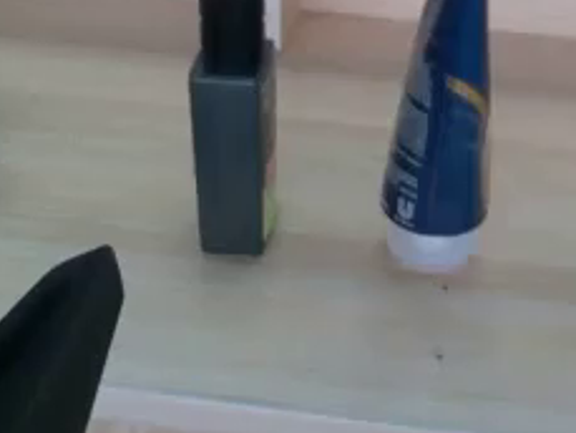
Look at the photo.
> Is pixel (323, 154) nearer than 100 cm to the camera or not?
yes
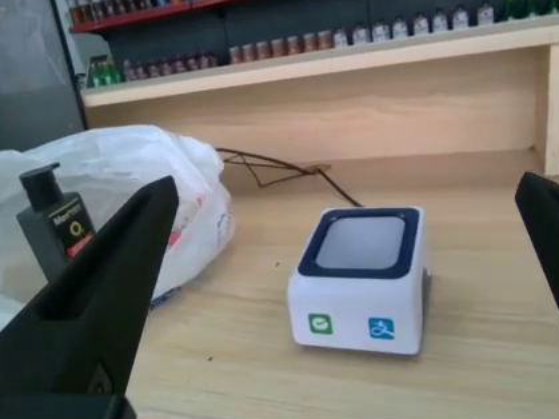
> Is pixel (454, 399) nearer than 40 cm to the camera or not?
yes
